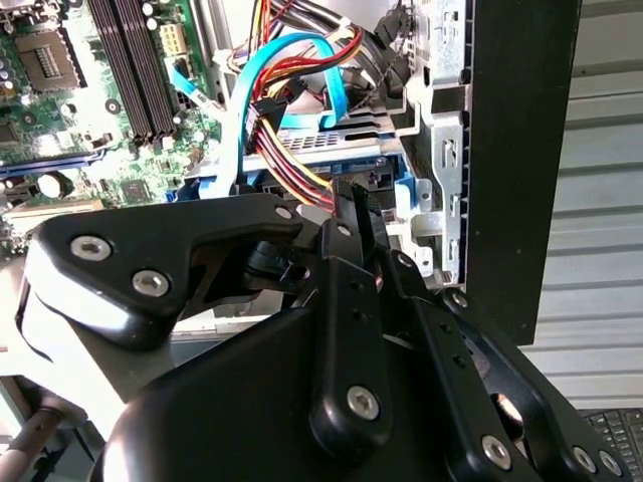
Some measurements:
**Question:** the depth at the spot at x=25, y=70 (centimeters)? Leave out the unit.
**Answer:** 30.7

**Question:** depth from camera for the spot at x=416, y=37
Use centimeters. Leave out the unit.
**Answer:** 23.7

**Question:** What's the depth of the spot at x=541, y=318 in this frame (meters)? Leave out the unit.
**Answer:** 0.412

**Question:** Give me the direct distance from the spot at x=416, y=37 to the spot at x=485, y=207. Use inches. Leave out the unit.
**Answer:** 5.0

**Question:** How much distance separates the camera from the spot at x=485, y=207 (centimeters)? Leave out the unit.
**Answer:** 16.9

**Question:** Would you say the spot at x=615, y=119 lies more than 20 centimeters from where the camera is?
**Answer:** yes

